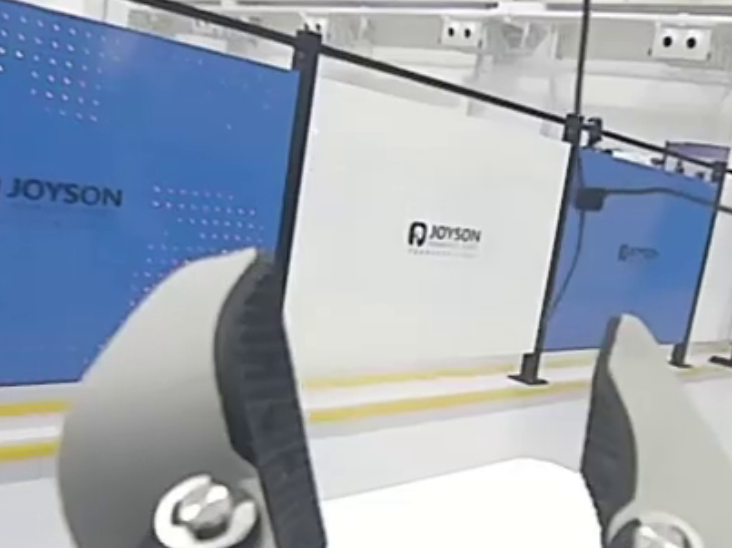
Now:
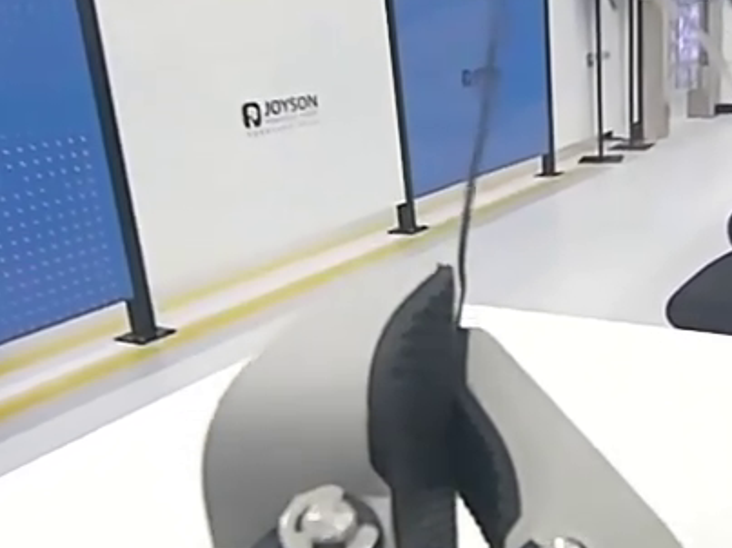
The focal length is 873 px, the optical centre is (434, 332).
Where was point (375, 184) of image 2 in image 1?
[510, 328]
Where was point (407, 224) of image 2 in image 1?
[529, 374]
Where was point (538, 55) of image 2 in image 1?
[697, 248]
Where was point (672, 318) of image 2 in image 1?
out of view
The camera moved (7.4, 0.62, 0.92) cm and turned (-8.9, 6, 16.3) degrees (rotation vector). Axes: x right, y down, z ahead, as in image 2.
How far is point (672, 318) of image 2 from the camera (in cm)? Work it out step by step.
Same point in image 1: out of view, so can't triangulate
Depth ≈ 117.9 cm
